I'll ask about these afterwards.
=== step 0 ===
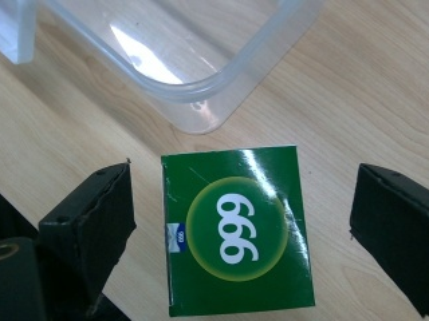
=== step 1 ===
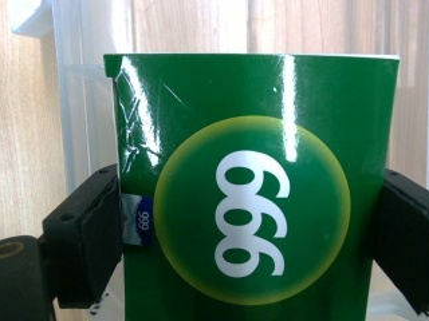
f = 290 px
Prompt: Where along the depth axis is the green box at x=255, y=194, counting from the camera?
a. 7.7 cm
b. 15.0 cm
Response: a

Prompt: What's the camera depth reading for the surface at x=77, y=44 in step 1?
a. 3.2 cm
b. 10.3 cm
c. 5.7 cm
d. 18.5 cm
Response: d

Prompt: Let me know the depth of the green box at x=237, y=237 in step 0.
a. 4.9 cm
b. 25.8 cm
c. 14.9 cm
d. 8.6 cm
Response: c

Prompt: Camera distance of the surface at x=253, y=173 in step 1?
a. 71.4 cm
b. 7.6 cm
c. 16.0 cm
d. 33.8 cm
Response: b

